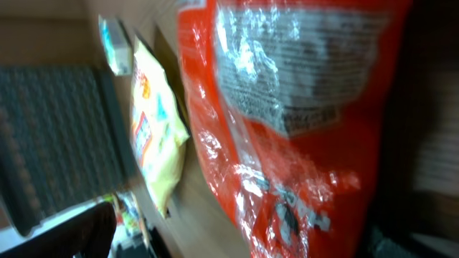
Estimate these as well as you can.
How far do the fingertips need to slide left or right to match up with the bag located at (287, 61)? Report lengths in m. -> Close to 0.015 meters to the right.
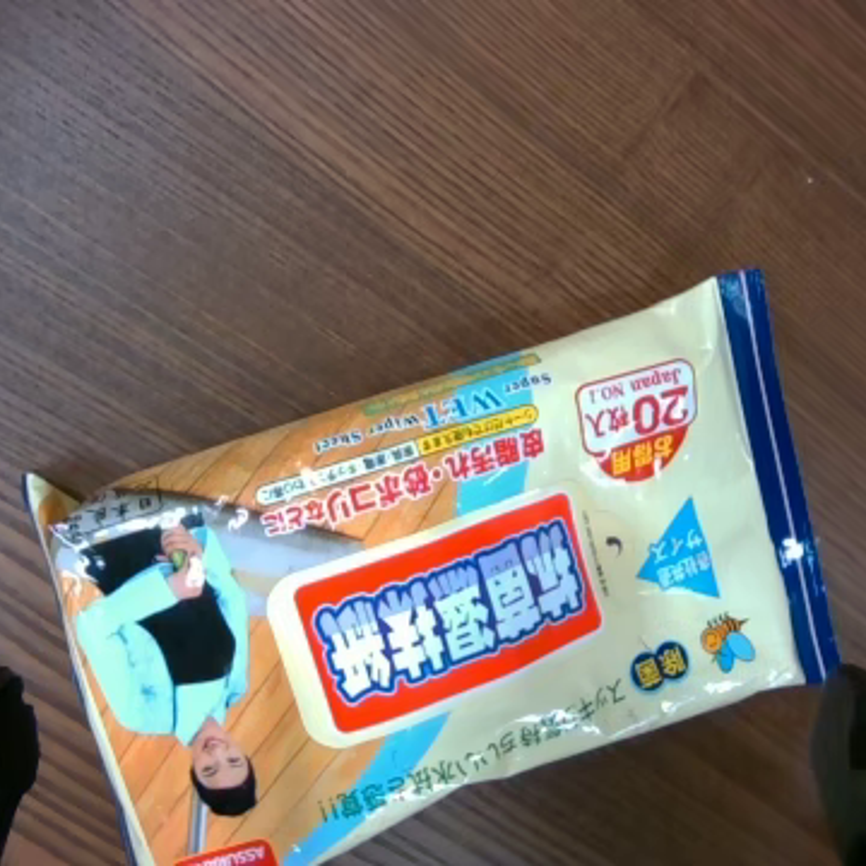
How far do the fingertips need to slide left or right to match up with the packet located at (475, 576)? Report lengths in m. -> Close to 0.014 meters to the right.
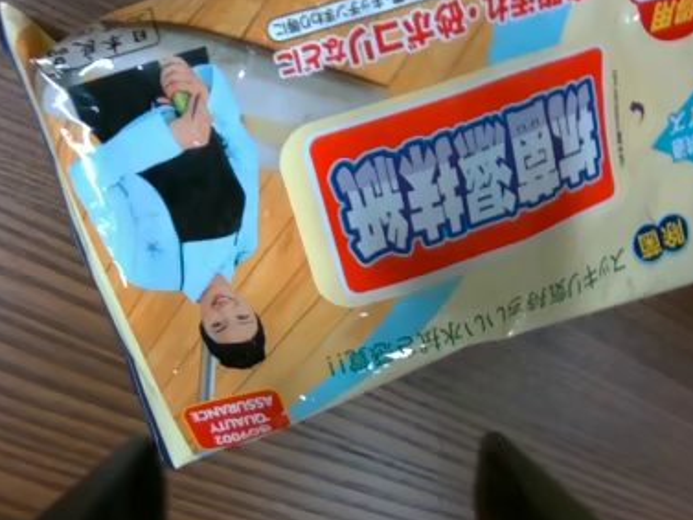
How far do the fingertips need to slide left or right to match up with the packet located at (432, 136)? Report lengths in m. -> Close to 0.028 meters to the right.
